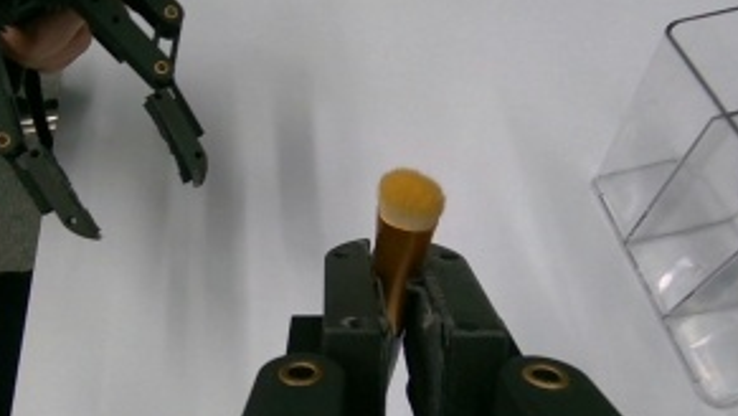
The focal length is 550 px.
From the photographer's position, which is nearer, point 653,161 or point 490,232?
point 653,161

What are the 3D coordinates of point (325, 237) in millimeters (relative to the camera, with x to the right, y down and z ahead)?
(-24, 16, 300)

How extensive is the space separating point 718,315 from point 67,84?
0.394m

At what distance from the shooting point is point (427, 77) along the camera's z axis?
35.7 cm

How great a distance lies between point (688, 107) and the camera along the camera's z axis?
219 mm

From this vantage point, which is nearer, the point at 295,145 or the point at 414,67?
the point at 295,145

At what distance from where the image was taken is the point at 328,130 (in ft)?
1.110

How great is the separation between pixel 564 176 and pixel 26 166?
260 millimetres

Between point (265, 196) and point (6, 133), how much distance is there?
144mm

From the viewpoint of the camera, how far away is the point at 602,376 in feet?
0.829

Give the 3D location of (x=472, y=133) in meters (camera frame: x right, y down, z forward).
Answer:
(0.060, -0.043, 0.332)

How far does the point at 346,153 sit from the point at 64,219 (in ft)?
0.547

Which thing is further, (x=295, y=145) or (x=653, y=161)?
(x=295, y=145)

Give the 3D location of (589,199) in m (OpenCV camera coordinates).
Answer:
(0.118, -0.004, 0.303)

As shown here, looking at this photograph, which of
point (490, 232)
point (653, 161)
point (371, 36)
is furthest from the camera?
point (371, 36)

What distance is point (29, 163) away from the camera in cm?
19.5

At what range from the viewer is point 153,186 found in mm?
323

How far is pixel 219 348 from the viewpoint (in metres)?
0.269

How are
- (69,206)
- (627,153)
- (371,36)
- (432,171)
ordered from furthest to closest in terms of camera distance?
1. (371,36)
2. (432,171)
3. (627,153)
4. (69,206)

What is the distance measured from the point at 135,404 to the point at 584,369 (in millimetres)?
213

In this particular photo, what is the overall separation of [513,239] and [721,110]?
4.51 inches

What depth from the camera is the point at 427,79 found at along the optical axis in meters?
0.355

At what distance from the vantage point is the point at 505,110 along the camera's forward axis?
339 millimetres
